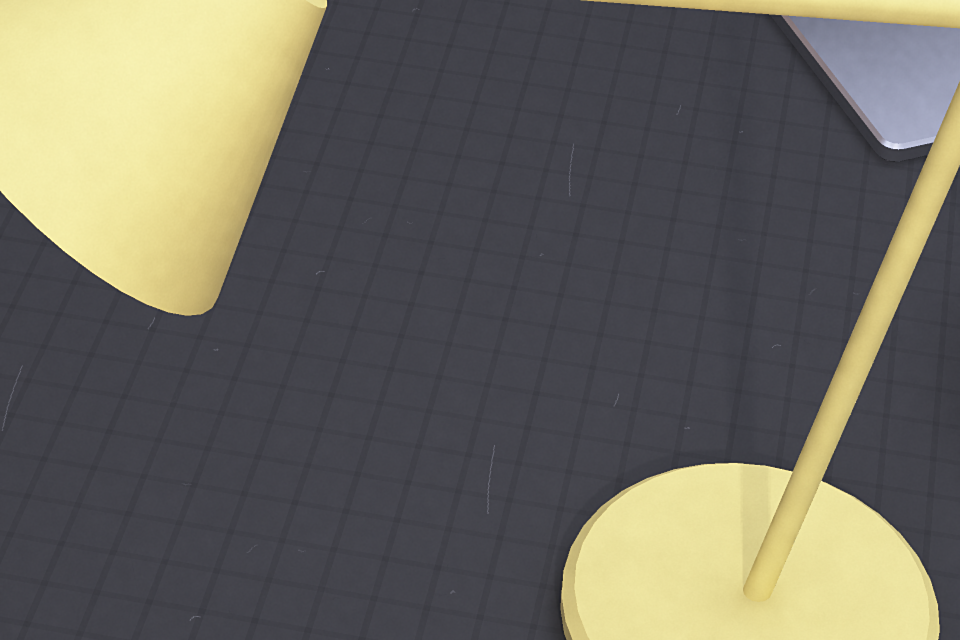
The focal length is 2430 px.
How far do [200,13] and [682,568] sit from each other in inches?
16.44

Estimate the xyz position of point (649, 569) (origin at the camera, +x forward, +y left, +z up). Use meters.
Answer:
(1.023, -0.071, -0.105)

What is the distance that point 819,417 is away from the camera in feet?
3.128

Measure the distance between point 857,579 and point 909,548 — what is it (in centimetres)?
3.2

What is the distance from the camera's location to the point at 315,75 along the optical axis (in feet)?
4.232

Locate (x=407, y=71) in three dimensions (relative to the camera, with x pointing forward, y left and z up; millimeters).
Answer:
(1296, 39, 132)

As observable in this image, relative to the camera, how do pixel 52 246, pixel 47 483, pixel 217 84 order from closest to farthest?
pixel 217 84 → pixel 47 483 → pixel 52 246

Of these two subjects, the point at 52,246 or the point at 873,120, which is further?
the point at 873,120

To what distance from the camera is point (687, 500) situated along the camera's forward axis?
3.453ft

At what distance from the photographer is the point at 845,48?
4.290 feet

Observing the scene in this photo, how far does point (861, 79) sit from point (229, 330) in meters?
0.375

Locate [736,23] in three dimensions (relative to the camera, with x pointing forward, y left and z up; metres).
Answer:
(1.340, -0.141, 0.163)

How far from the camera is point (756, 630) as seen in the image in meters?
1.001

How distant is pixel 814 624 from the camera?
100.5 centimetres

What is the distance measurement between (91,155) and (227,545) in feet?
1.279

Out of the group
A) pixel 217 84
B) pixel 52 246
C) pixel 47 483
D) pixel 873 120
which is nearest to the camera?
pixel 217 84

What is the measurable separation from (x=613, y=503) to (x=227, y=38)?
41.1 cm

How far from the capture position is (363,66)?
1.297 m

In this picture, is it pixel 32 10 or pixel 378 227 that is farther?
pixel 378 227

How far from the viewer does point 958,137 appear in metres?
0.865

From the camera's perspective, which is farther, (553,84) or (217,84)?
(553,84)

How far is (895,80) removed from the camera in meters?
1.289
